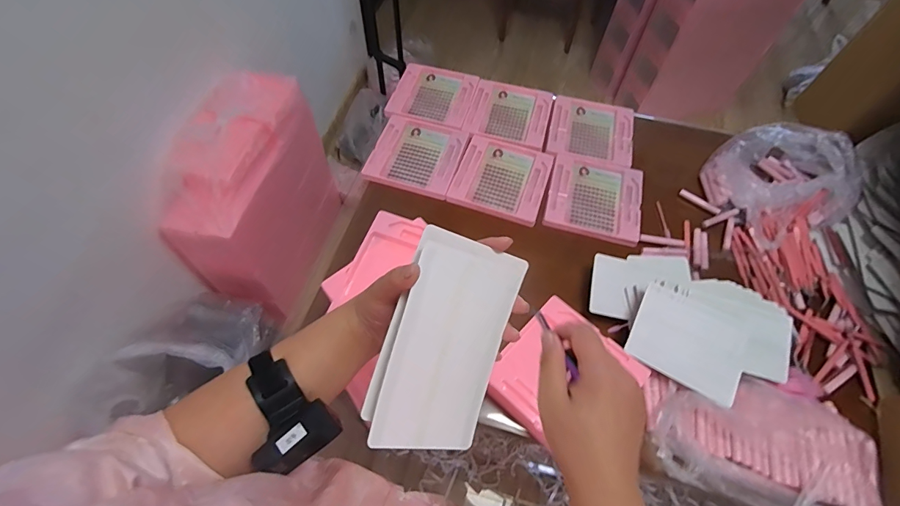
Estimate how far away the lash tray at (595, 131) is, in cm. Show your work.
Edge pixels: (549, 125), (632, 141)
Real size ≈ 19.9 cm
Apparent size = √((632 − 549)² + (141 − 125)²) = 85 px
Focal length ≈ 420 px
Distance = focal length × real size ÷ apparent size = 420 × 19.9 ÷ 85 = 98.3 cm
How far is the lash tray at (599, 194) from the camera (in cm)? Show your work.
Edge pixels: (548, 190), (641, 210)
Real size ≈ 19.9 cm
Apparent size = √((641 − 548)² + (210 − 190)²) = 95 px
Distance = focal length × real size ÷ apparent size = 420 × 19.9 ÷ 95 = 88.0 cm
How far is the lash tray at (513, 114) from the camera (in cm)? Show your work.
Edge pixels: (473, 103), (548, 122)
Real size ≈ 18.6 cm
Apparent size = √((548 − 473)² + (122 − 103)²) = 77 px
Distance = focal length × real size ÷ apparent size = 420 × 18.6 ÷ 77 = 101.5 cm
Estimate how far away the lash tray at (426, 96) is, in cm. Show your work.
Edge pixels: (393, 90), (473, 106)
Real size ≈ 19.8 cm
Apparent size = √((473 − 393)² + (106 − 90)²) = 82 px
Distance = focal length × real size ÷ apparent size = 420 × 19.8 ÷ 82 = 101.4 cm
